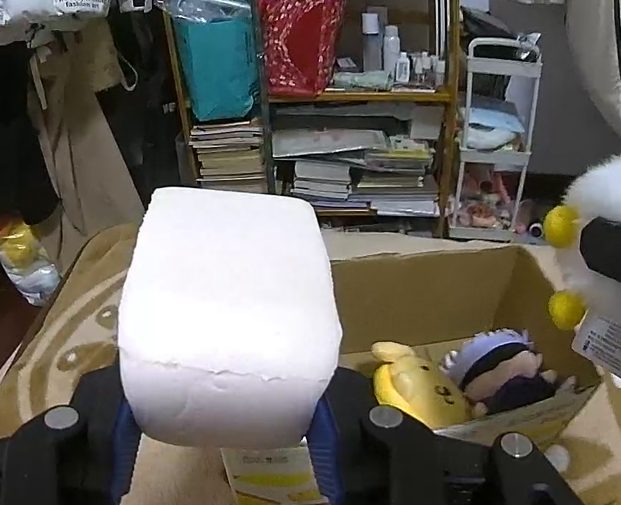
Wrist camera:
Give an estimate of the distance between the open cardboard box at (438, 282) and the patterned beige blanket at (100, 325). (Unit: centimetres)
around 35 cm
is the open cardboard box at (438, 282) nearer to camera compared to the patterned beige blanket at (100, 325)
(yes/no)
yes
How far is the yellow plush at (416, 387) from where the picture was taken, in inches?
around 12 in
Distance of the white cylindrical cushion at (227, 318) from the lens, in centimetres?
around 8 cm
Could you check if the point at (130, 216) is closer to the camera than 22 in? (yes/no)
no
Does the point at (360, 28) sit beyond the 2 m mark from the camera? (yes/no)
no
